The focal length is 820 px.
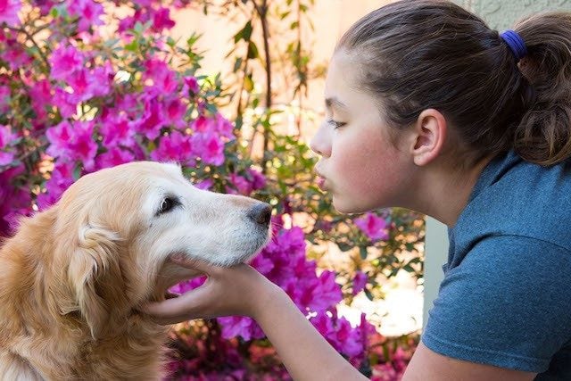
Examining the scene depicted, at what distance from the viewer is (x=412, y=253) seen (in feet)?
13.9

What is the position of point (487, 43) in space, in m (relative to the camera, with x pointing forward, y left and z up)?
(1.96, -0.48, 0.35)

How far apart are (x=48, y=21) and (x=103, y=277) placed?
1837 millimetres

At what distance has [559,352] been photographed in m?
1.93

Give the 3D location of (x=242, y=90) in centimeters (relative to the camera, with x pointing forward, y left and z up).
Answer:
(417, 22, 51)

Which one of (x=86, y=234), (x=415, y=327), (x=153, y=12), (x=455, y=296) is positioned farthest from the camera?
(x=415, y=327)

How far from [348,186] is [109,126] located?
4.12 feet

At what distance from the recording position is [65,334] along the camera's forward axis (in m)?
2.08

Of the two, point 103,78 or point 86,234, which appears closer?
point 86,234

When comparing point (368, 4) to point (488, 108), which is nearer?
point (488, 108)

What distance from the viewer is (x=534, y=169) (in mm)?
1854

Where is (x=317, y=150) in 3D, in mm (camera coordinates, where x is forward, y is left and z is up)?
(2039, -78, 99)

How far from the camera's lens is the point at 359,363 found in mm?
3295

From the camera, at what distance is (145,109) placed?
299 centimetres

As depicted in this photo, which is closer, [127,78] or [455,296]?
[455,296]

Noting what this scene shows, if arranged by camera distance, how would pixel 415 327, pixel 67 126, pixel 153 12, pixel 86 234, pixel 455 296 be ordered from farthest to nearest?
pixel 415 327 → pixel 153 12 → pixel 67 126 → pixel 86 234 → pixel 455 296

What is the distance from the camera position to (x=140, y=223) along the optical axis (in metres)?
2.19

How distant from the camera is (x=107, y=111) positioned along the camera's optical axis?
3086 mm

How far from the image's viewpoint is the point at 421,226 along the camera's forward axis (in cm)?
379

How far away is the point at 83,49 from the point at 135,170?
1167 millimetres

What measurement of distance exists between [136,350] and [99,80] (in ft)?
3.85

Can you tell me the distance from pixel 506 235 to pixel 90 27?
213 cm

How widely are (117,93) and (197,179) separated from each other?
0.45 meters
